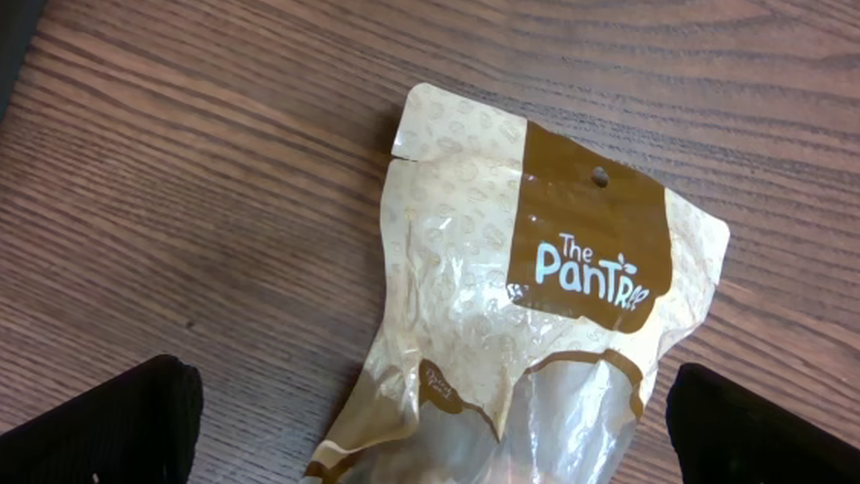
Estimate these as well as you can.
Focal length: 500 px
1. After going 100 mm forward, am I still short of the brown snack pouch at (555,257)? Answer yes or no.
No.
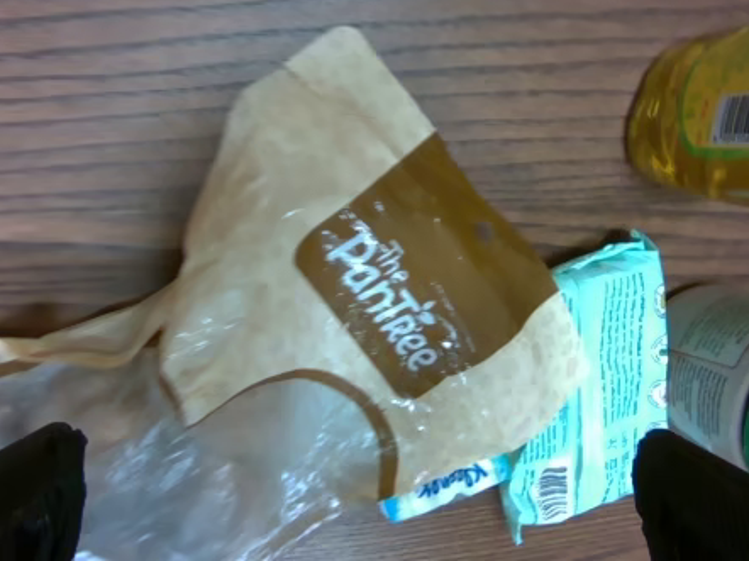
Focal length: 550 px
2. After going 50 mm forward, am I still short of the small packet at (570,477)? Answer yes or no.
Yes.
